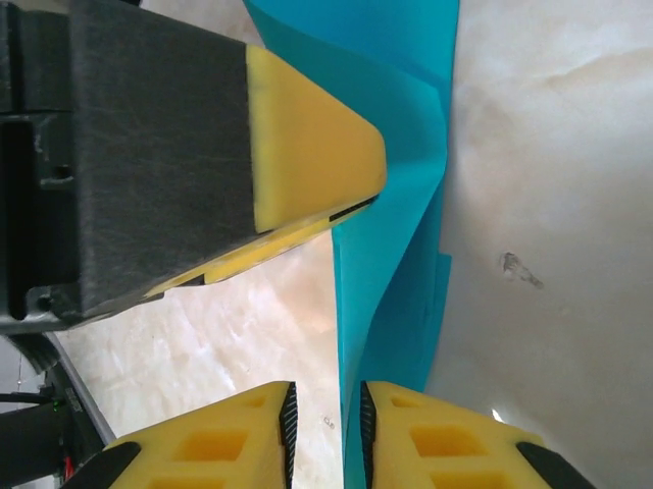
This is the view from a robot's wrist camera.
<question>For alignment with the teal-blue paper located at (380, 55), would you move the gripper left or right? Use a full sentence.</question>
<answer>To grasp the teal-blue paper, the jaws have to slide right.</answer>
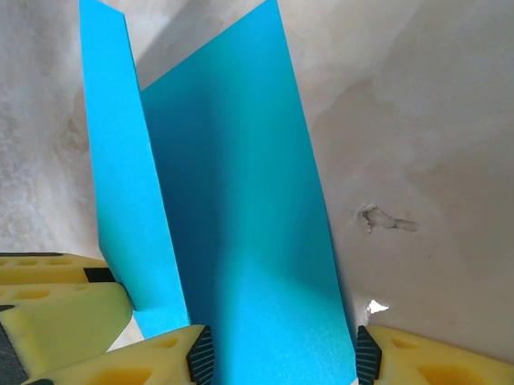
<question>For alignment with the teal-blue paper located at (245, 209), would you move the gripper left or right? Use a full sentence.</question>
<answer>To grasp the teal-blue paper located at (245, 209), the jaws have to slide left.</answer>
